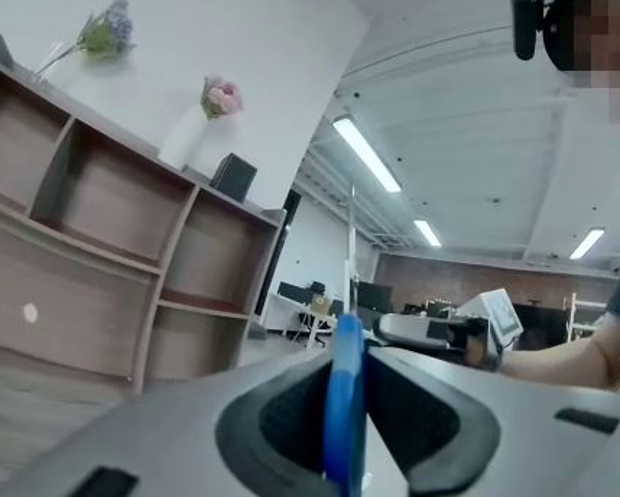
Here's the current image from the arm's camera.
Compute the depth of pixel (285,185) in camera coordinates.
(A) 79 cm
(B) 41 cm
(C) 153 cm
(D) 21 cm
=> A
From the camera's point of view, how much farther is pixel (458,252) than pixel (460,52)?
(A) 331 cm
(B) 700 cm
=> A
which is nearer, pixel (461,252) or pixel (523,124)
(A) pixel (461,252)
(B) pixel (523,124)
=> B
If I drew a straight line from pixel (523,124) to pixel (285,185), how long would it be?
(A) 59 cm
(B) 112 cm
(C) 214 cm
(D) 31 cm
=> C
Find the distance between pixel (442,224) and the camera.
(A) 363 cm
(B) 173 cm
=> A
